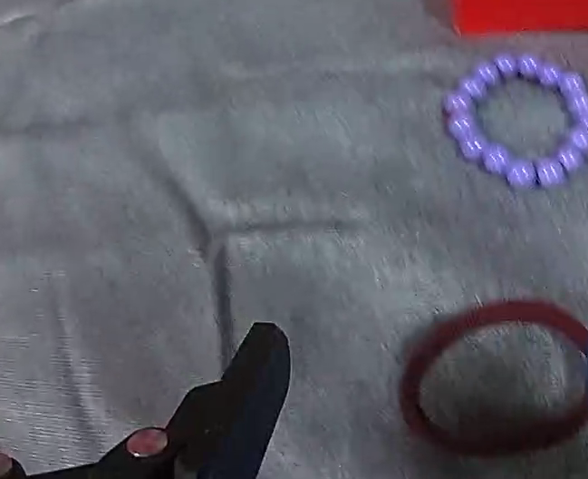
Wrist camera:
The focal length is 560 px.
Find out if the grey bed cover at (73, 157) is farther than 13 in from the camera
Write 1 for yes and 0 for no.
0

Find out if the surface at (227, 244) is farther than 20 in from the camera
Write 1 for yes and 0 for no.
0

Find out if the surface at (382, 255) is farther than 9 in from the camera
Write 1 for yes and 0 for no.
0

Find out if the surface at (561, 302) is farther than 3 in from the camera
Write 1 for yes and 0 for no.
1

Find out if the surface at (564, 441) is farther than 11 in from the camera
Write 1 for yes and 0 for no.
0

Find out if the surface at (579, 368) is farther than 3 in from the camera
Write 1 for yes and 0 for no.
1

